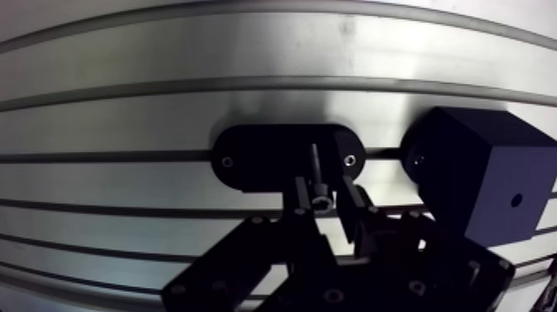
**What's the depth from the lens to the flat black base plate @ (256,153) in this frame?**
20.6 cm

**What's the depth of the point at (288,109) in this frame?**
20.7 cm

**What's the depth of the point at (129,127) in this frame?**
21.2 cm

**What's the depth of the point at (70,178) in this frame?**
23.2 cm

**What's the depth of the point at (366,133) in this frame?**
21.3 cm

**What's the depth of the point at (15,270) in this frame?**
29.6 cm

